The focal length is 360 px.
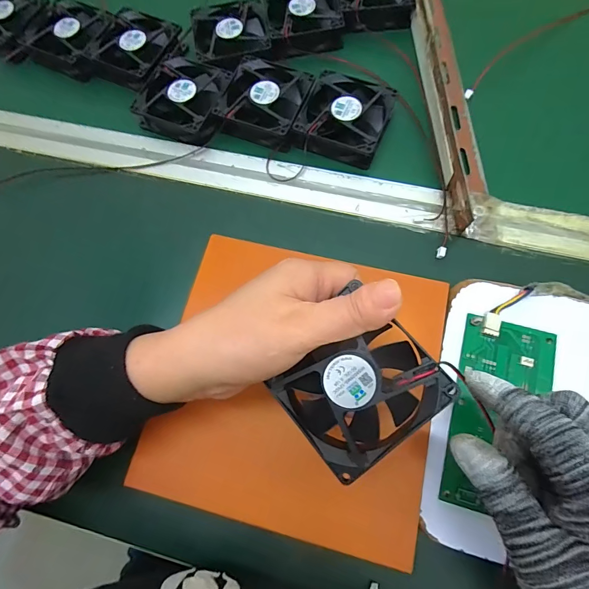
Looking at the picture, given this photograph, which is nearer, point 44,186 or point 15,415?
point 15,415

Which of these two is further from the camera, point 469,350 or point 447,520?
point 469,350

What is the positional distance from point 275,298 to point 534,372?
0.21 m

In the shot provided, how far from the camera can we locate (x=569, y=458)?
16.0 cm

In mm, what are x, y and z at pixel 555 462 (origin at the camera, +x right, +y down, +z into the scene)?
(120, 78, 164)

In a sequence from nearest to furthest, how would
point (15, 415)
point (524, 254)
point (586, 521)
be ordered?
point (586, 521) < point (15, 415) < point (524, 254)

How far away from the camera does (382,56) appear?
391 millimetres

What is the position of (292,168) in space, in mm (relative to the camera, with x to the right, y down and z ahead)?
(-2, -122, 346)

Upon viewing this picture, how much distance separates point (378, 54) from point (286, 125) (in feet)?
0.51

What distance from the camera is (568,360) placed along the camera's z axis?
35.2 centimetres

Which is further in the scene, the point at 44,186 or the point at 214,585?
the point at 44,186

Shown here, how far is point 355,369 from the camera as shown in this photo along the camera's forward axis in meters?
0.19

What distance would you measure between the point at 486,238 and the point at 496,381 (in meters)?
0.17

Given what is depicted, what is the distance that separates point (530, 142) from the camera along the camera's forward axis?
1.572ft

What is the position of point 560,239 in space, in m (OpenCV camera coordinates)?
(0.231, -0.048, 0.309)

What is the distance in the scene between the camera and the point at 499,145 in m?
0.51

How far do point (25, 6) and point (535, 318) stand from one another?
2.176ft

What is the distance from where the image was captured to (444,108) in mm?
329

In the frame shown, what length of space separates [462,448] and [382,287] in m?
0.10

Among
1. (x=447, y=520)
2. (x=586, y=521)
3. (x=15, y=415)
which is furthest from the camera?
(x=447, y=520)

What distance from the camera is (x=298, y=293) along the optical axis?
0.617ft

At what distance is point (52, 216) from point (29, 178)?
0.217 ft

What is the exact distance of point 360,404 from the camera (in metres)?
0.19
